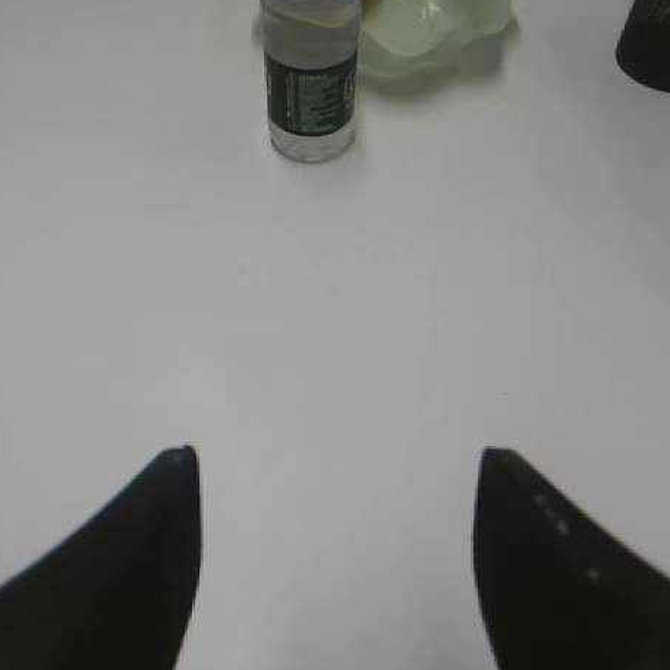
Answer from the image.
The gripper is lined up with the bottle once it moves 0.9 centimeters left and 7.8 centimeters up.
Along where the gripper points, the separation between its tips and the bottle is 34.0 centimeters.
